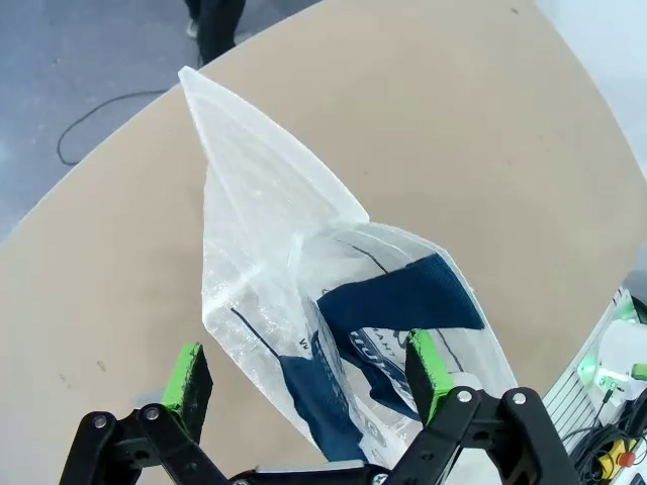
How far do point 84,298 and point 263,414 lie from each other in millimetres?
229

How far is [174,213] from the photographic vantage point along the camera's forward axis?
34.8cm

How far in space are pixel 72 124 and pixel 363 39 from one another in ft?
4.45

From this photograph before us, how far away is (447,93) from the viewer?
0.41 m

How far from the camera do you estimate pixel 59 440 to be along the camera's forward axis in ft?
1.01

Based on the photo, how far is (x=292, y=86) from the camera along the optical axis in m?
0.37

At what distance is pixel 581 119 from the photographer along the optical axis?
0.46 m

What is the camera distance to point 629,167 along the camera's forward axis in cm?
48.4

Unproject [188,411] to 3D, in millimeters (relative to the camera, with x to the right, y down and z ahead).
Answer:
(-48, 51, 109)

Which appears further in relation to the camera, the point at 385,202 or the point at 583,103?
the point at 583,103

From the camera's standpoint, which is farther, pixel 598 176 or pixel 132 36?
pixel 132 36

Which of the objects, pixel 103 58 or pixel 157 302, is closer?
pixel 157 302

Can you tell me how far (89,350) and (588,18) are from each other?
37.06 inches

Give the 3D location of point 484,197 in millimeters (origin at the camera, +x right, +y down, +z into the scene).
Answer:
(187, -76, 412)

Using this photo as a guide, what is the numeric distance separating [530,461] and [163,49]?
166.2 centimetres

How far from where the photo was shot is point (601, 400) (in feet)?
2.09

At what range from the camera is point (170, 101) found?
349 millimetres
